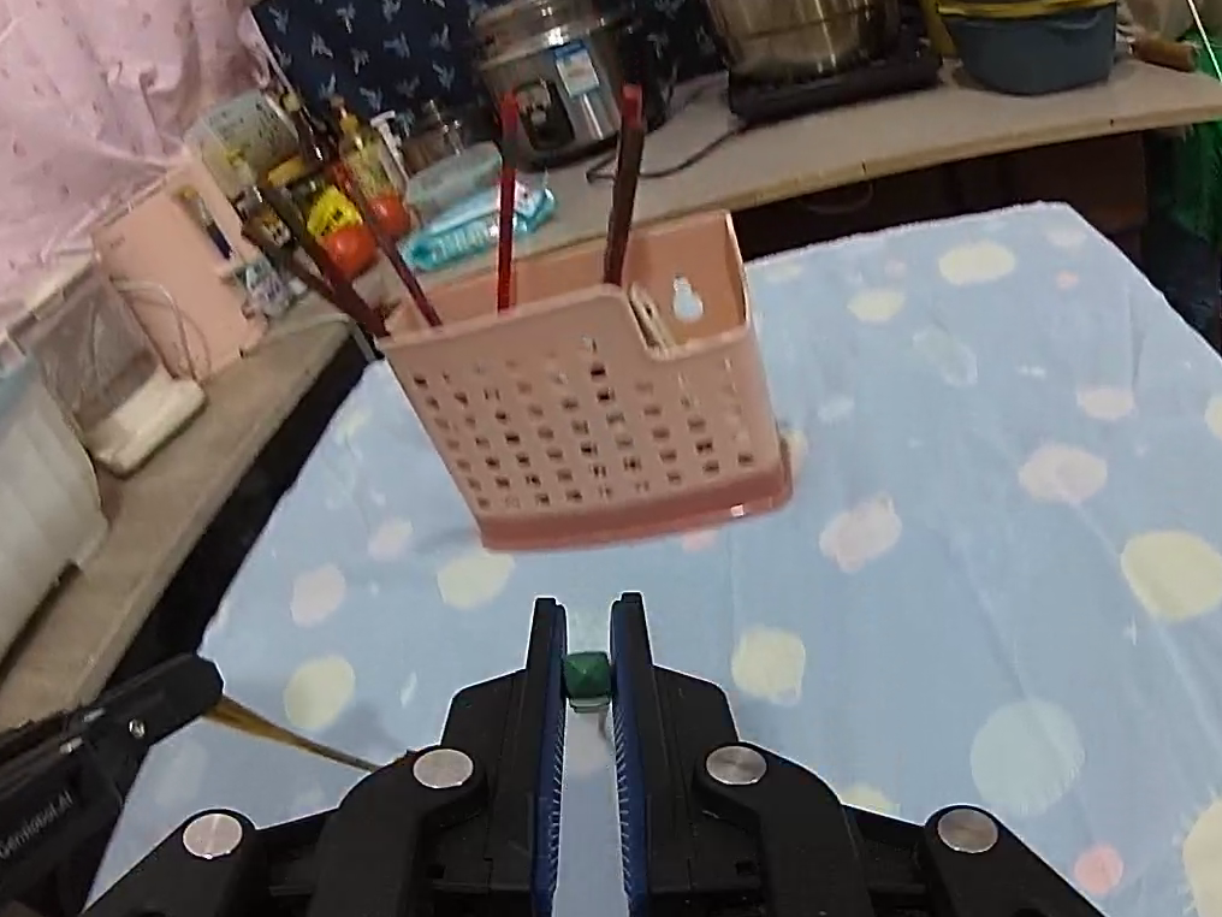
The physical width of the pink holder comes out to 18.0 centimeters.
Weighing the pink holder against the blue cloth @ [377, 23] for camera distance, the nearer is the pink holder.
